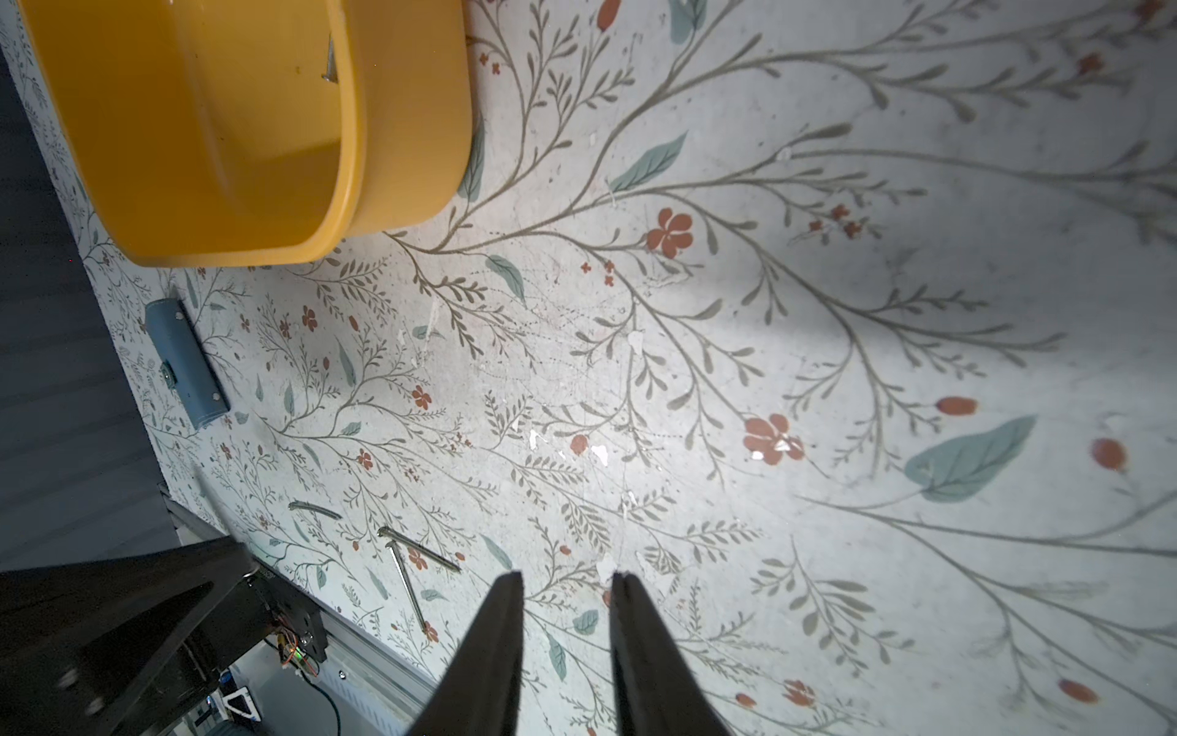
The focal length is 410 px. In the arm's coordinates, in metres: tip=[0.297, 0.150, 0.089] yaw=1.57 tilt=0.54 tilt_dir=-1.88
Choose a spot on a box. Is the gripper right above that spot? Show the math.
Box: at (222, 158)
Going straight down, the gripper lands at: (678, 438)
Gap right in the picture ≈ -0.298 m
Gap up in the picture ≈ 0.112 m
Picture right, in the arm's axes = (cos(yaw), sin(yaw)) = (cos(1.57), sin(1.57)) = (0.001, 1.000)
Picture up, in the arm's axes = (-sin(yaw), cos(yaw)) = (-1.000, 0.001)
Move = gap right * picture right + gap up * picture up = -0.298 * (0.001, 1.000) + 0.112 * (-1.000, 0.001) = (-0.112, -0.298) m
Target = tip + move = (0.297, 0.150) + (-0.112, -0.298) = (0.185, -0.148) m
Distance to move = sqrt((-0.112)^2 + (-0.298)^2) = 0.318 m
Lined up (within 0.02 m)? 0.318 >= 0.02, so no
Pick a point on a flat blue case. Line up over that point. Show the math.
Flat blue case: at (186, 363)
Going straight down, the gripper lands at: (678, 438)
Gap right in the picture ≈ -0.435 m
Gap up in the picture ≈ -0.037 m (measured parallel to the ground, though from here the point appears above the landing spot)
Picture right, in the arm's axes = (cos(yaw), sin(yaw)) = (cos(1.57), sin(1.57)) = (0.001, 1.000)
Picture up, in the arm's axes = (-sin(yaw), cos(yaw)) = (-1.000, 0.001)
Move = gap right * picture right + gap up * picture up = -0.435 * (0.001, 1.000) + (-0.037) * (-1.000, 0.001) = (0.037, -0.435) m
Target = tip + move = (0.297, 0.150) + (0.037, -0.435) = (0.334, -0.285) m
Distance to move = sqrt(0.037^2 + (-0.435)^2) = 0.437 m
Already lined up (within 0.02 m)? 0.437 >= 0.02, so no
